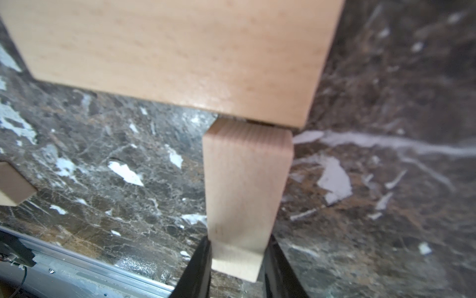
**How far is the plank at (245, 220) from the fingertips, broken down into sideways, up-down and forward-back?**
right by 0.3 centimetres; up by 3.2 centimetres; back by 1.2 centimetres

